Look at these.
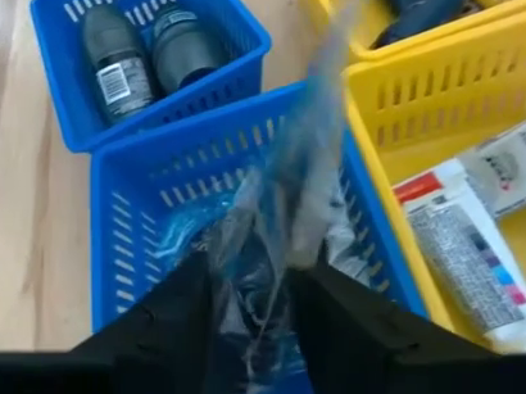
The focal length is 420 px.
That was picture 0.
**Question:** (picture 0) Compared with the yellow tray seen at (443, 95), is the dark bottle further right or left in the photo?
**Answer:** left

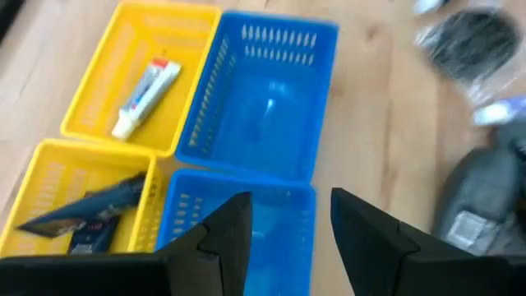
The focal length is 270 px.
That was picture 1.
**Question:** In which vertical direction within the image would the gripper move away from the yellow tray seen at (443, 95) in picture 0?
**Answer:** down

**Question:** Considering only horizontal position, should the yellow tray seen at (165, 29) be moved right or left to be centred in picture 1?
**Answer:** right

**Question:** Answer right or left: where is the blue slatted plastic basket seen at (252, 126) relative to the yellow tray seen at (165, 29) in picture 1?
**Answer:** right

